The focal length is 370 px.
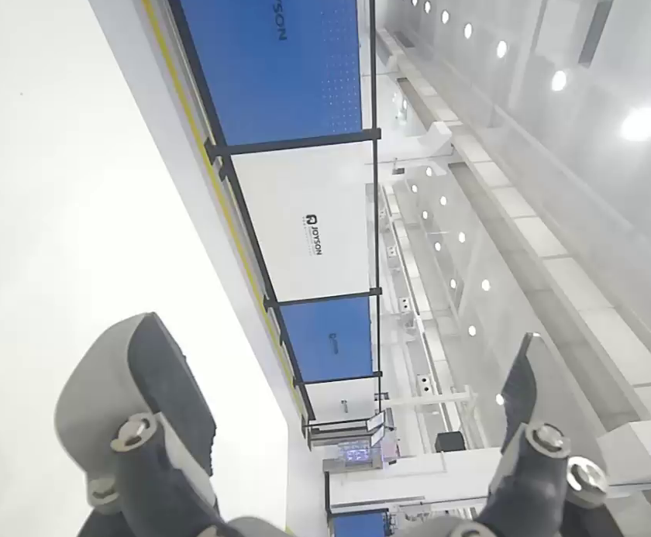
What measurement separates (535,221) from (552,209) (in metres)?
0.205

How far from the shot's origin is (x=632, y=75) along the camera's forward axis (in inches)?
109.48

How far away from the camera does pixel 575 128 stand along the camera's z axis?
11.144 feet

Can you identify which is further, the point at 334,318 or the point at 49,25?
the point at 334,318

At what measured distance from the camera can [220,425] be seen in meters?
0.543

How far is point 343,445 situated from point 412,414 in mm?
1206

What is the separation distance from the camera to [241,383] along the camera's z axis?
2.178 feet

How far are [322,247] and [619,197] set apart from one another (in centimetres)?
257.6

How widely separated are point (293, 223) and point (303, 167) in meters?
0.392

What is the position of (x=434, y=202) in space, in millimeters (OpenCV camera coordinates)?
(1755, -1043, 5827)

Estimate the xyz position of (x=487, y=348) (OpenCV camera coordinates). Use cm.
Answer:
(215.5, 105.8, 457.8)

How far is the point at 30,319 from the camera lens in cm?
24.8

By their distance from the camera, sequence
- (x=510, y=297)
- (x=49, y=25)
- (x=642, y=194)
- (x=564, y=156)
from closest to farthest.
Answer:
(x=49, y=25) → (x=642, y=194) → (x=564, y=156) → (x=510, y=297)

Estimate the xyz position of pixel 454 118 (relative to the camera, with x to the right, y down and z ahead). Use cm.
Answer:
(189.5, -218.3, 542.0)

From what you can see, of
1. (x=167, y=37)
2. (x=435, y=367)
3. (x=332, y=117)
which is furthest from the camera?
(x=435, y=367)

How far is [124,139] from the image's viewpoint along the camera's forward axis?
15.51 inches

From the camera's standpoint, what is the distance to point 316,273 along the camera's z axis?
278.6cm

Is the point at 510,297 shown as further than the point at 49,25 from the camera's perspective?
Yes

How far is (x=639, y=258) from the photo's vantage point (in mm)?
2794

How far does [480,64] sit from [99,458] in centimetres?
585.5

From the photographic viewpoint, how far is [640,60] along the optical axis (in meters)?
2.707

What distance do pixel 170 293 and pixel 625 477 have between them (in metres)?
3.134

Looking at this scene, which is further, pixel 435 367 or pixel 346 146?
pixel 435 367
